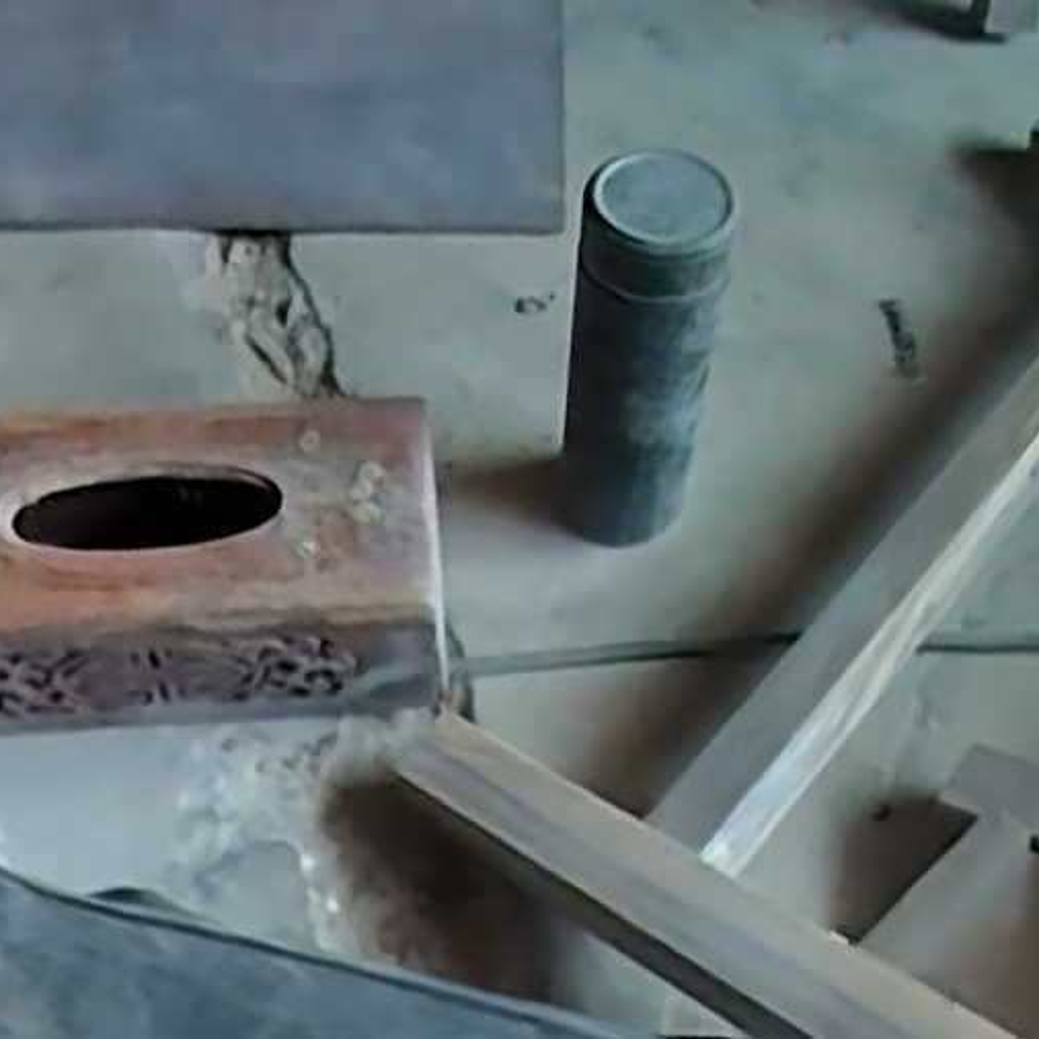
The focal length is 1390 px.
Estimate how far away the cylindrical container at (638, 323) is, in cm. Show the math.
Endpoints: (664, 149), (630, 545)
True span ≈ 19.8 cm
Span in pixels = √((664 - 630)² + (545 - 149)²) = 397 px
Distance from the camera = focal length · true span / span in pixels = 1390 · 19.8 / 397 = 69.3 cm
